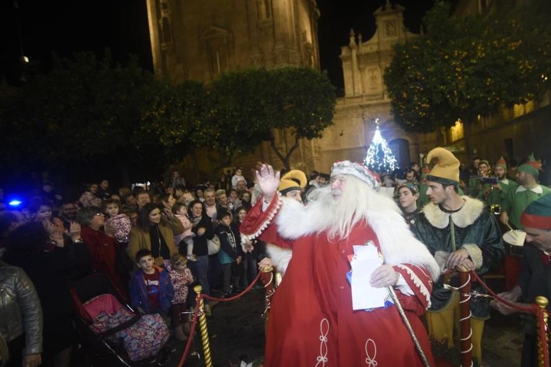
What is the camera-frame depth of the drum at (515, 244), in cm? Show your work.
Edges: (514, 229), (514, 255)
Real size parallel to the image plane ~ 25.9 cm
Size in the image = 255 - 229 = 26 px
Focal length ~ 330 px
Distance from the camera = focal length * real size / size in the image = 330 * 25.9 / 26 = 328.7 cm
